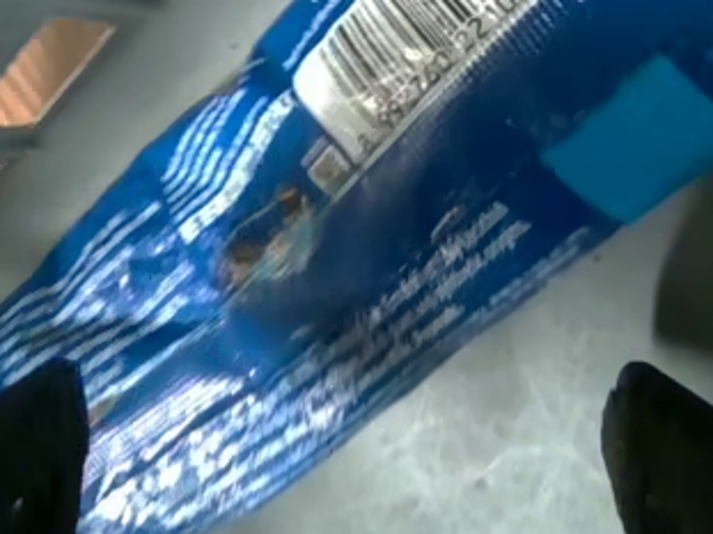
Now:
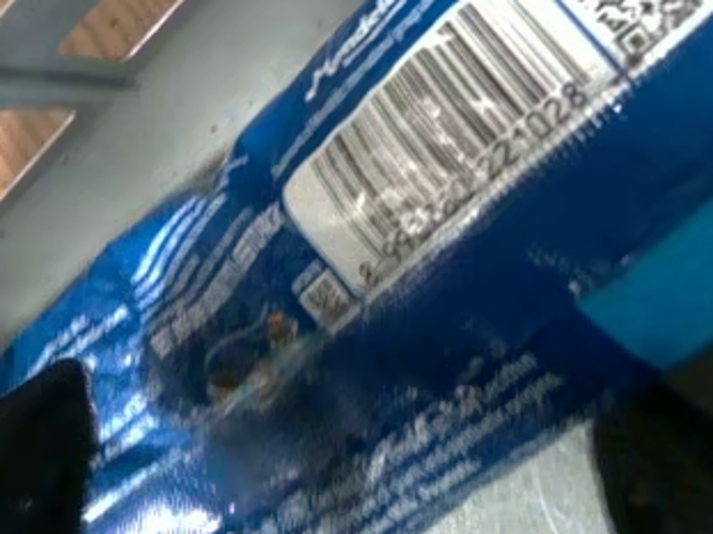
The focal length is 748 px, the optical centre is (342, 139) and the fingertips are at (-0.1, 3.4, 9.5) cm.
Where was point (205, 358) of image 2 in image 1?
[228, 238]
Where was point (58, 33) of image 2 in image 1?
out of view
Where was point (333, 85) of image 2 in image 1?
out of view
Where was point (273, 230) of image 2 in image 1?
[286, 112]
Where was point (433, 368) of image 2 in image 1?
[420, 221]
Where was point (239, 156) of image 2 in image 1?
[256, 58]
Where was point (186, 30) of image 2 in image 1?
out of view
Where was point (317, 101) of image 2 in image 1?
[322, 1]
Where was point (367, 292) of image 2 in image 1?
[366, 159]
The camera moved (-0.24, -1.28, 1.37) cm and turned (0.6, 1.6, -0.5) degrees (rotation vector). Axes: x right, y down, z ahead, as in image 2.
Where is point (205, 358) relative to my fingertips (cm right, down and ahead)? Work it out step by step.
Match in image 1: (228, 238)
Lens distortion: small
Without the rotation = (228, 238) rotated by (-0.6, -1.6, 0.5) degrees = (205, 245)
Shift in y = 245 - 358 = -113 px
Pixels from centre = 245 - 139 = 106 px
Depth = (focal length * move down - pixels from centre * move ahead) / shift = (748 * (-1.28) - 106 * 1.37) / (-113) = (-957.44 - 145.22) / (-113) = -1102.66 / (-113) = 9.8 cm
Right of the camera = (x - centre x) * depth / focal length = (205 - 342) * 9.8 / 748 = -1.8 cm
Down from the camera = (y - centre y) * depth / focal length = (358 - 139) * 9.8 / 748 = 2.9 cm
From the fingertips = (right, down, depth) - fingertips = (-1.8, 2.9, 9.8) - (-0.1, 3.4, 9.5) = (-1.7, -0.5, 0.3) cm
Would closing now pinch that exact spot? yes
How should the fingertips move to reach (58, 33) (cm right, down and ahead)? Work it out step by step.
Match in image 1: out of view, so can't triangulate
Estimated depth ≈ 8.4 cm
Right of the camera = (x - centre x) * depth / focal length = (58 - 342) * 8.4 / 748 = -3.2 cm
Down from the camera = (y - centre y) * depth / focal length = (33 - 139) * 8.4 / 748 = -1.2 cm
From the fingertips = (right, down, depth) - fingertips = (-3.2, -1.2, 8.4) - (-0.1, 3.4, 9.5) = (-3.1, -4.6, -1.1) cm
Would closing now pinch that exact spot? no
